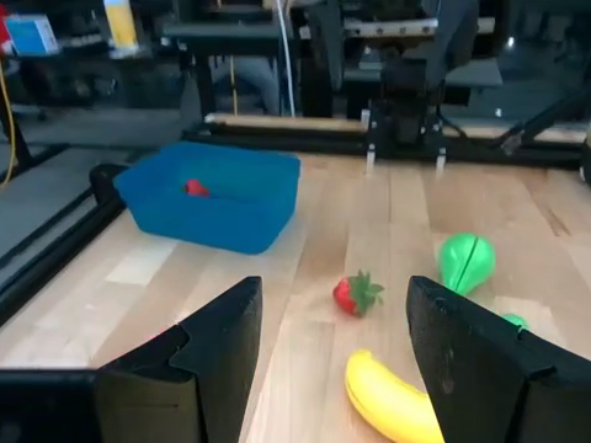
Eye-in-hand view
* **pixel (60, 89) distance from lens:** 3.56 m
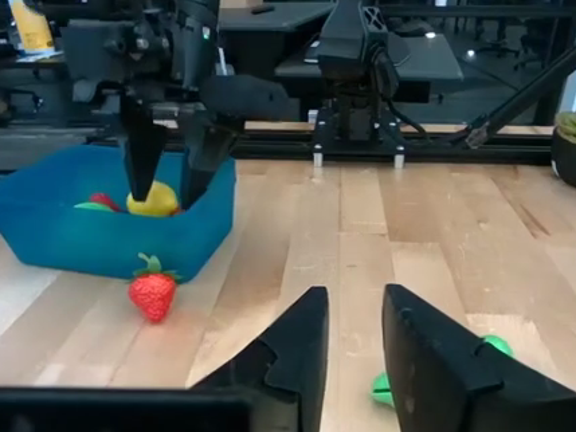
* **pixel (334, 412) distance from lens:** 0.24 m
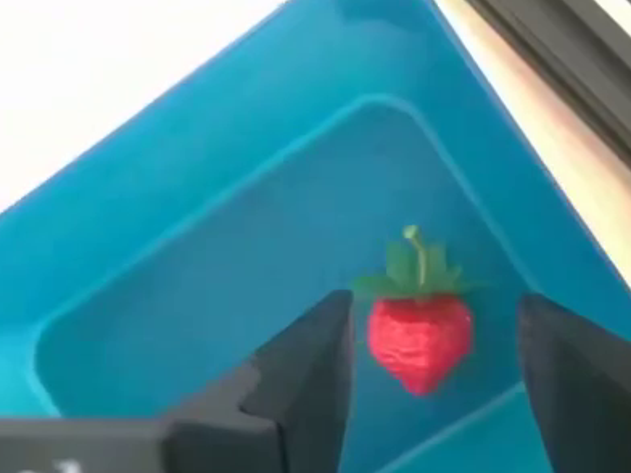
* **pixel (470, 222) distance from lens:** 0.17 m
